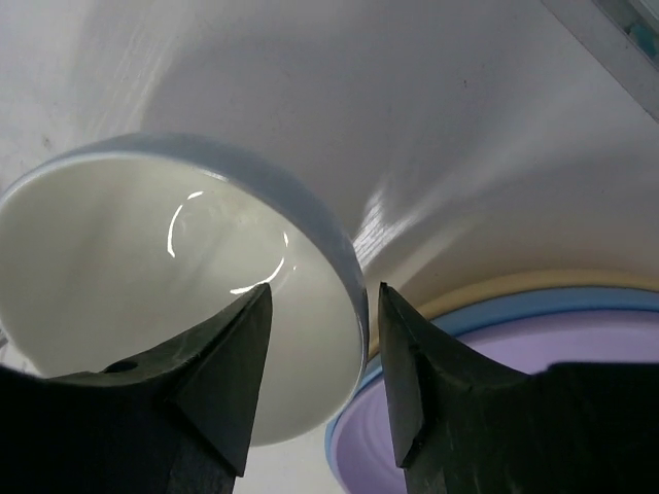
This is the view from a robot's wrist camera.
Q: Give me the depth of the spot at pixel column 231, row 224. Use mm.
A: 167 mm
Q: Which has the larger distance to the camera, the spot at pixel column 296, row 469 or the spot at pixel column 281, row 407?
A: The spot at pixel column 296, row 469
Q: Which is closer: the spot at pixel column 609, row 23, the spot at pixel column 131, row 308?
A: The spot at pixel column 609, row 23
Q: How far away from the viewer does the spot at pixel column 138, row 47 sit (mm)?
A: 138 mm
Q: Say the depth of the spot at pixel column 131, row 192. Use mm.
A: 139 mm
